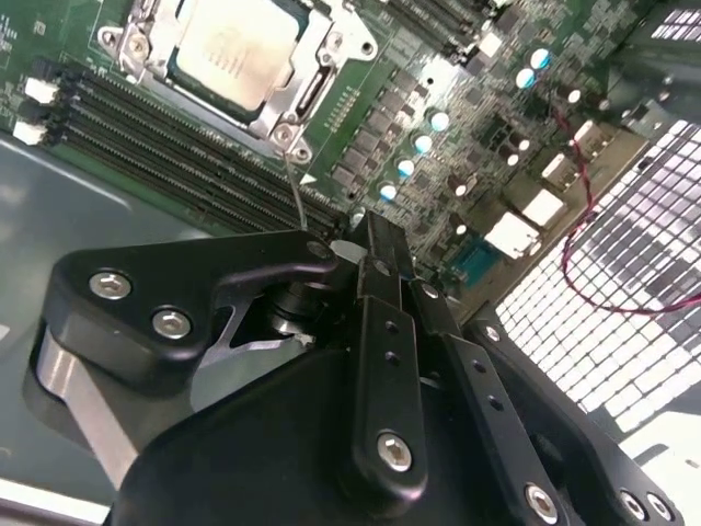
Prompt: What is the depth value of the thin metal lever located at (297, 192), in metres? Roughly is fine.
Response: 0.22 metres

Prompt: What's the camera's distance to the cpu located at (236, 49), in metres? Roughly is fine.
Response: 0.18 metres

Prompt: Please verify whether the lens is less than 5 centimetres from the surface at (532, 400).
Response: no

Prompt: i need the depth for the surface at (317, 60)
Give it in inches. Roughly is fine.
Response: 7 inches

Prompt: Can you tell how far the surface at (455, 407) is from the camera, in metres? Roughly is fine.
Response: 0.08 metres

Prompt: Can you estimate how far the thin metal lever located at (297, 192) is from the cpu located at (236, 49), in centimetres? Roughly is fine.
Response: 7 centimetres

